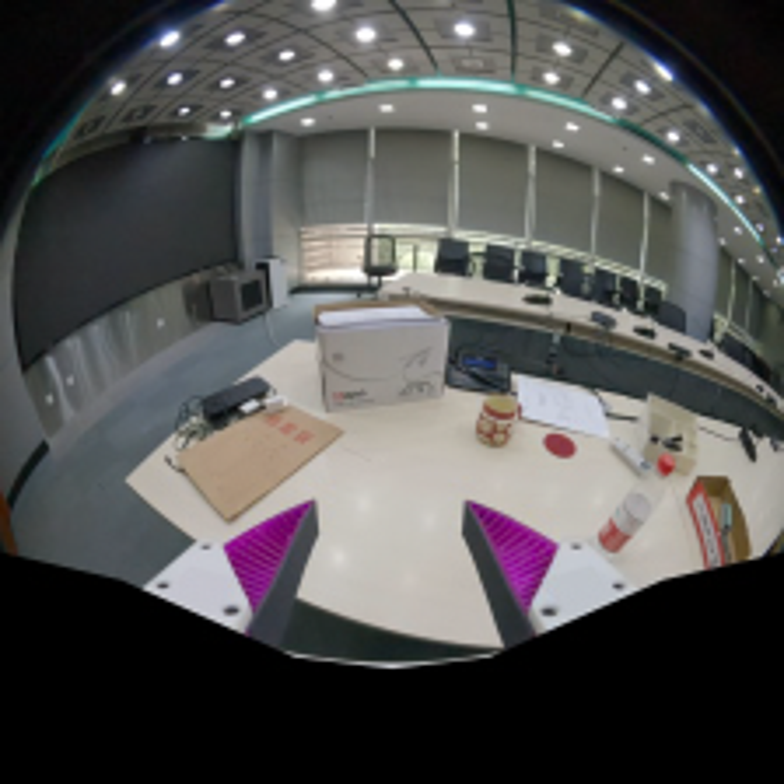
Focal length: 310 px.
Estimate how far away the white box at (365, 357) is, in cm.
75.4
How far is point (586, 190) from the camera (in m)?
3.56
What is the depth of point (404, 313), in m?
0.83
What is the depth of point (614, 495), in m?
0.51
